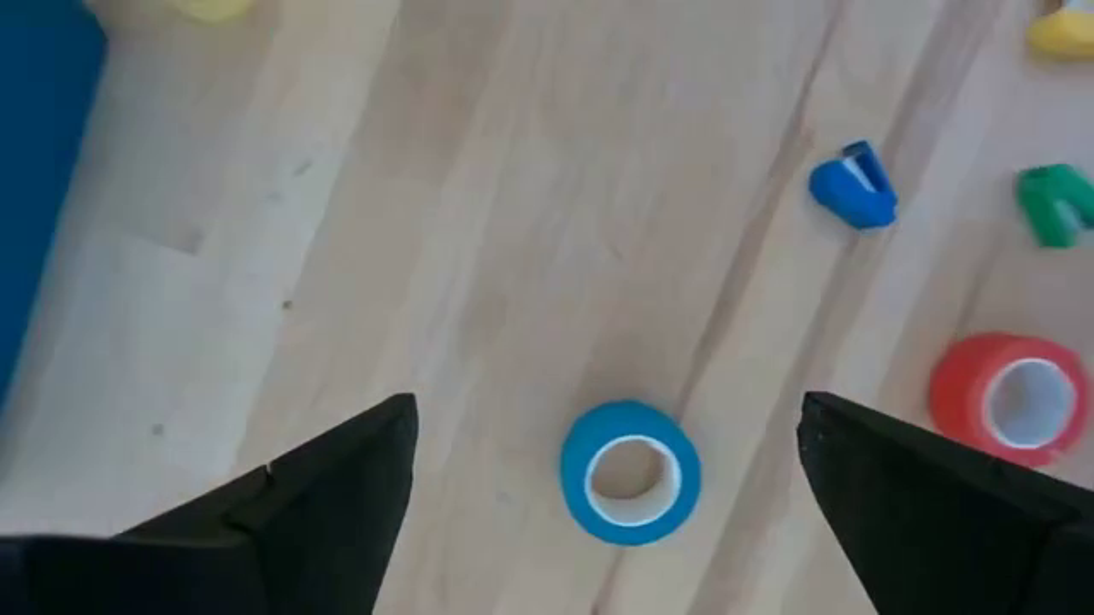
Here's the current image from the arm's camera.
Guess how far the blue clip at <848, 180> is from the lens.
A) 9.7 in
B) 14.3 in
A
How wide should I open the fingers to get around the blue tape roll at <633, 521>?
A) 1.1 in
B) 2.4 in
B
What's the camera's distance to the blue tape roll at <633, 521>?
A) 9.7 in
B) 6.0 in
A
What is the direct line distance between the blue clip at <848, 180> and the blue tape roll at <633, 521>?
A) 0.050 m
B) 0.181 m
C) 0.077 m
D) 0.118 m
B
